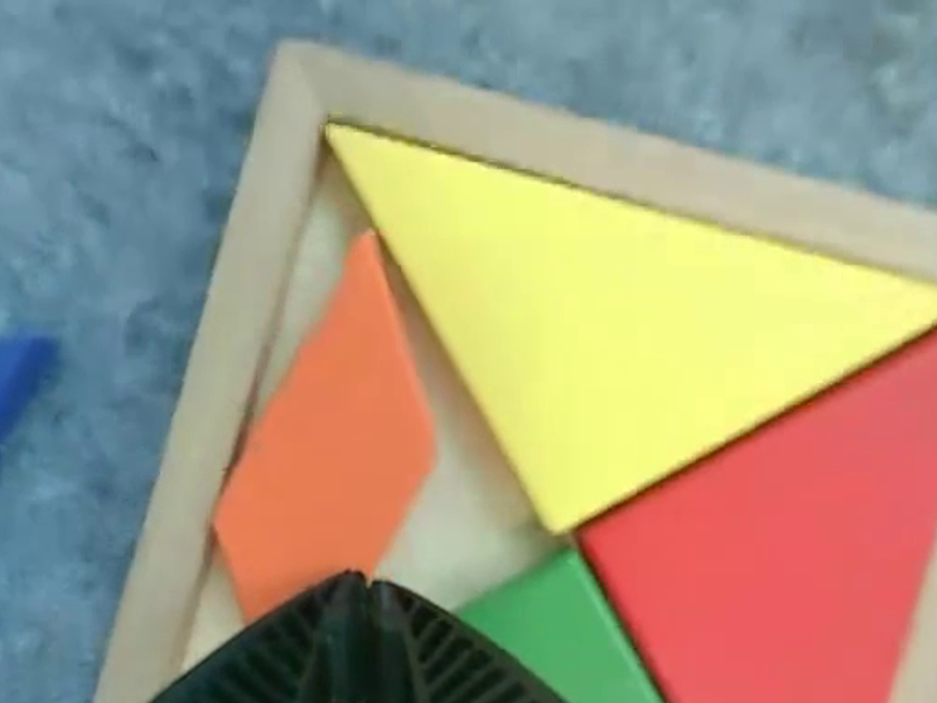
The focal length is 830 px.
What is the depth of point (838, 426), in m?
0.12
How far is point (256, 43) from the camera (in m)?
0.13
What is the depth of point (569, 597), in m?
0.12
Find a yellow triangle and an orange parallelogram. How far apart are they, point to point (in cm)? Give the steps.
Yellow triangle: pixel (604, 313), depth ≈ 12.2 cm
Orange parallelogram: pixel (328, 451), depth ≈ 12.5 cm
Gap in the image plane ≈ 4.6 cm
Depth gap = 12.5 - 12.2 = 0.3 cm
Straight-line distance = √(gap in the image plane² + depth gap²) = √(4.6² + 0.3²) = 4.6 cm
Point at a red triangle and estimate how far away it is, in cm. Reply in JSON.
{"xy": [807, 589], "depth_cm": 12.0}
